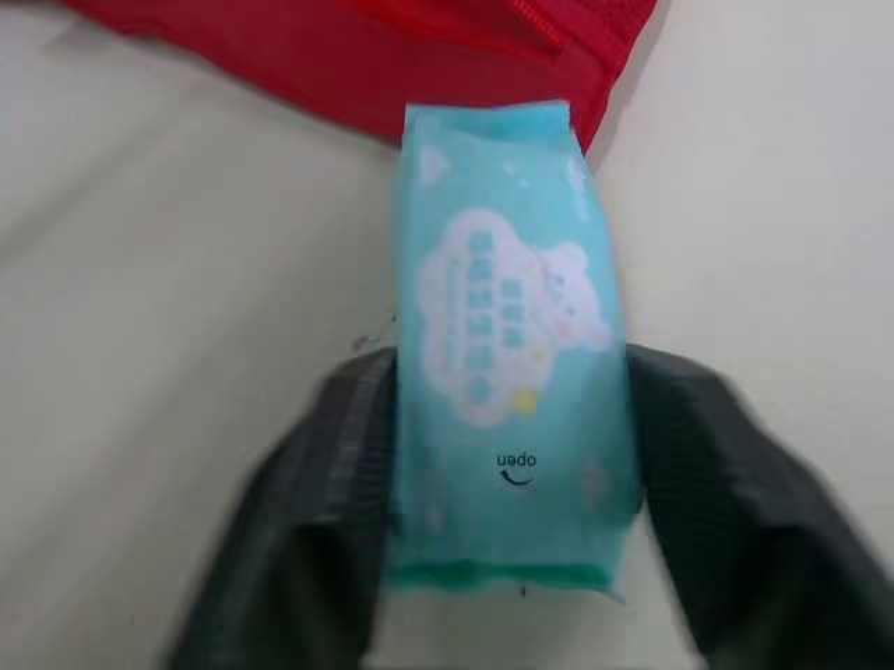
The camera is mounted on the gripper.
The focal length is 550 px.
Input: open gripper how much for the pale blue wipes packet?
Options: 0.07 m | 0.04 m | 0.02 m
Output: 0.04 m
